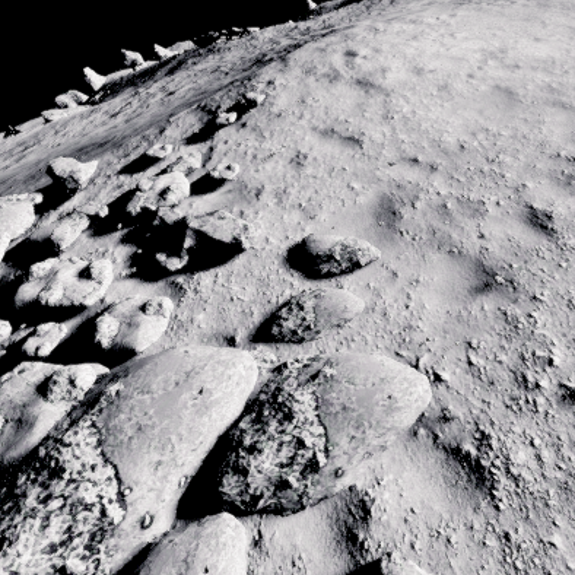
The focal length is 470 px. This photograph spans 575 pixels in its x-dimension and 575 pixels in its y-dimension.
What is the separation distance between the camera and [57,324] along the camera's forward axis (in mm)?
6402

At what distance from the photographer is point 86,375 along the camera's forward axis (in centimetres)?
538

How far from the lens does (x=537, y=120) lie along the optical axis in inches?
282

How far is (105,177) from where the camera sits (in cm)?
917

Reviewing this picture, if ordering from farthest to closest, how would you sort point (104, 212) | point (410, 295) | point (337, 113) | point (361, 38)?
point (361, 38), point (337, 113), point (104, 212), point (410, 295)

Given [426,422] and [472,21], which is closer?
[426,422]

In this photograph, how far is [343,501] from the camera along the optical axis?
13.1ft

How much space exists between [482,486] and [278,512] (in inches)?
66.4

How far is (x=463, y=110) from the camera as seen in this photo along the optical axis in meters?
8.05

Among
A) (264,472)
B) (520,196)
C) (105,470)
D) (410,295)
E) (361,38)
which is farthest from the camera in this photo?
(361,38)

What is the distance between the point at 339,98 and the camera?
9.75m

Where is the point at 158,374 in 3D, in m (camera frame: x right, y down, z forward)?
(-1.27, 0.85, 5.01)

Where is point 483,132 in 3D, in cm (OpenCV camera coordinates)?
(329, -261, 730)

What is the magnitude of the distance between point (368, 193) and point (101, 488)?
4.91 m

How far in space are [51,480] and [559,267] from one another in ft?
17.9

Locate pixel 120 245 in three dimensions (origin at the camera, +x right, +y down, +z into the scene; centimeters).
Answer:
(-255, -69, 764)

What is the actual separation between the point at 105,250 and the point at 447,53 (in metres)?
8.69

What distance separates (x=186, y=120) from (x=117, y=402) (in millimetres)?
7818

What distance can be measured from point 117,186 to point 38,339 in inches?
153

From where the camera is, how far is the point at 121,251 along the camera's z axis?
7505 mm

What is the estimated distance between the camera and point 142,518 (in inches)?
168

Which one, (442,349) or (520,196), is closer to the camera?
(442,349)
